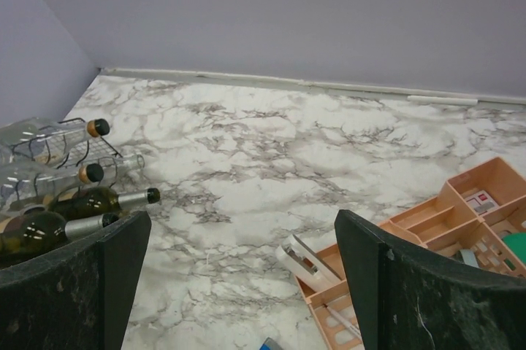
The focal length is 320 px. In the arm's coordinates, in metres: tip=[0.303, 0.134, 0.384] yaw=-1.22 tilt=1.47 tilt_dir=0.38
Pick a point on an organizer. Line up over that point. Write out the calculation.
Organizer: pixel (451, 219)
Where the gripper would land: (305, 331)
Gap right in the picture ≈ 0.221 m
Gap up in the picture ≈ 0.130 m
Picture right, in the arm's axes = (cos(yaw), sin(yaw)) = (cos(-1.22), sin(-1.22)) = (0.344, -0.939)
Picture up, in the arm's axes = (-sin(yaw), cos(yaw)) = (0.939, 0.344)
Move = gap right * picture right + gap up * picture up = 0.221 * (0.344, -0.939) + 0.130 * (0.939, 0.344) = (0.198, -0.163) m
Goal = tip + move = (0.303, 0.134) + (0.198, -0.163) = (0.501, -0.029) m
Distance to move = sqrt(0.198^2 + (-0.163)^2) = 0.256 m
Lined up before the move (within 0.02 m)? 0.256 >= 0.02, so no
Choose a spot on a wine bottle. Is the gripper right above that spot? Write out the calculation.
Wine bottle: pixel (17, 238)
Where the gripper would land: (305, 331)
Gap right in the picture ≈ -0.365 m
Gap up in the picture ≈ 0.100 m
Picture right, in the arm's axes = (cos(yaw), sin(yaw)) = (cos(-1.22), sin(-1.22)) = (0.344, -0.939)
Picture up, in the arm's axes = (-sin(yaw), cos(yaw)) = (0.939, 0.344)
Move = gap right * picture right + gap up * picture up = -0.365 * (0.344, -0.939) + 0.100 * (0.939, 0.344) = (-0.032, 0.377) m
Goal = tip + move = (0.303, 0.134) + (-0.032, 0.377) = (0.271, 0.511) m
Distance to move = sqrt((-0.032)^2 + 0.377^2) = 0.378 m
Lined up (within 0.02 m)? 0.378 >= 0.02, so no
